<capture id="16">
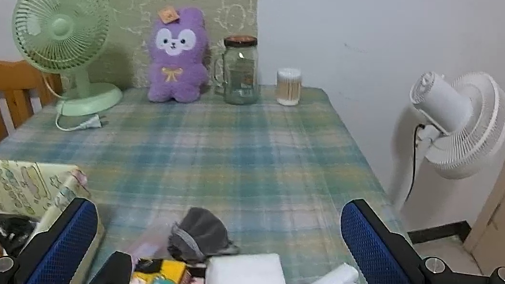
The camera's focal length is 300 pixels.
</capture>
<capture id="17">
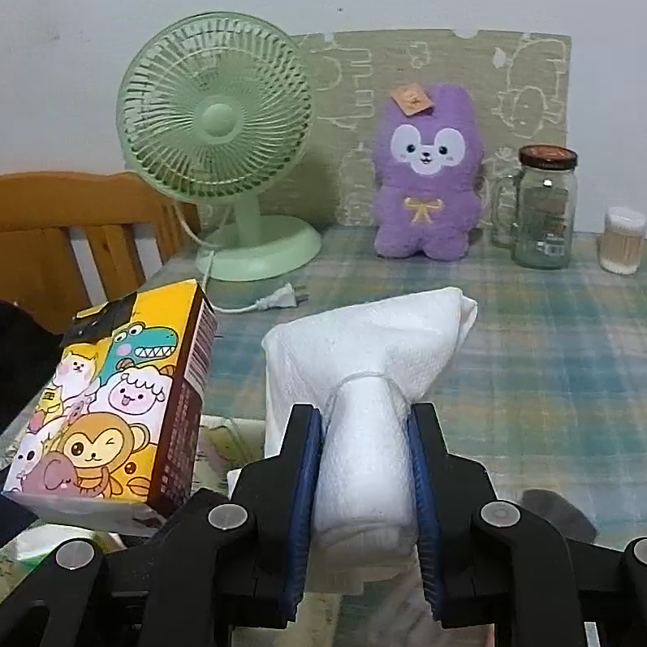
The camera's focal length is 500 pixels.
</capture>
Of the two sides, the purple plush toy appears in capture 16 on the left.
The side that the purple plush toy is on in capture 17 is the right.
